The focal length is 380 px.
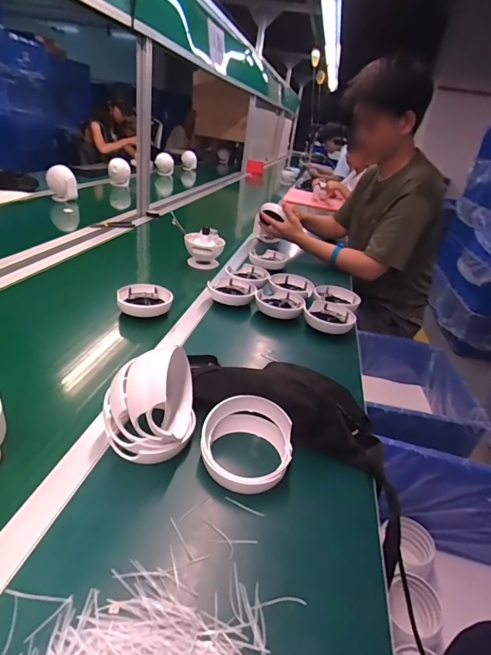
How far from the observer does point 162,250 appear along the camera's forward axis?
170.3cm

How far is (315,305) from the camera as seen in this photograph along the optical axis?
35.83 inches

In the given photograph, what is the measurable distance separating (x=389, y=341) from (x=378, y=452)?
85.9cm

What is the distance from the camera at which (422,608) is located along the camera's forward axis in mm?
760

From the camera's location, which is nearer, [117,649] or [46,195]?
[117,649]

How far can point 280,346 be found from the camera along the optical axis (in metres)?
0.785

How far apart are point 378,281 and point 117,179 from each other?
1591mm

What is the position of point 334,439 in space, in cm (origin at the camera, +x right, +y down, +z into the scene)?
(12.3, 15.4, 52.2)

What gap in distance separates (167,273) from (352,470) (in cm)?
139.8

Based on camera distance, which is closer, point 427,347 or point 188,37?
point 427,347

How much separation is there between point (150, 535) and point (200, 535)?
53 mm

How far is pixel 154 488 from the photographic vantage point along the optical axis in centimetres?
45.9

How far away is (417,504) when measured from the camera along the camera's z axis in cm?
86.2

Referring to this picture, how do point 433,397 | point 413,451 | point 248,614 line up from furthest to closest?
1. point 433,397
2. point 413,451
3. point 248,614

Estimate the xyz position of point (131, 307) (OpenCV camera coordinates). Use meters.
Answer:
(-0.236, -0.042, 0.788)

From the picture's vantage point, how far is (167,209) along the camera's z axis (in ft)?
6.759

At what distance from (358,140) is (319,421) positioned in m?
1.107

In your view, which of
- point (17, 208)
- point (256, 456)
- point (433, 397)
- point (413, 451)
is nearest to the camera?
point (256, 456)

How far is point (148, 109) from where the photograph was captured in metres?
1.440

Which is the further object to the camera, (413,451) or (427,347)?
(427,347)

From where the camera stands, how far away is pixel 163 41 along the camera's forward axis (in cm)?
140.7

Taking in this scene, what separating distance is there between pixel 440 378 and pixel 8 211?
5.974 ft

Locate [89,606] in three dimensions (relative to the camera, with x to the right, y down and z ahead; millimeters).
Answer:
(-137, 245, 334)
